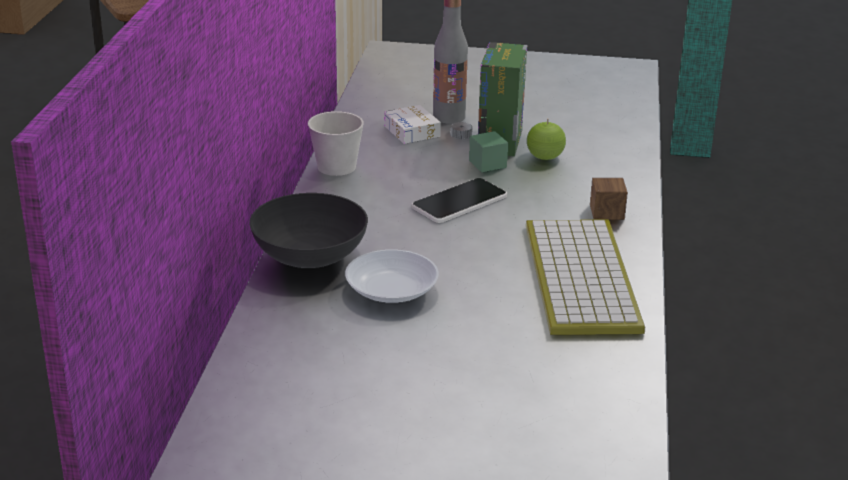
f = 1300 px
(1) depth of the bowl near (391, 275)
Solution: about 1.89 metres
(2) Camera distance of pixel (496, 195)?
Solution: about 2.10 metres
(3) Work out how far the bowl near (391, 275) is from the box near (412, 124).
Solution: about 0.47 metres
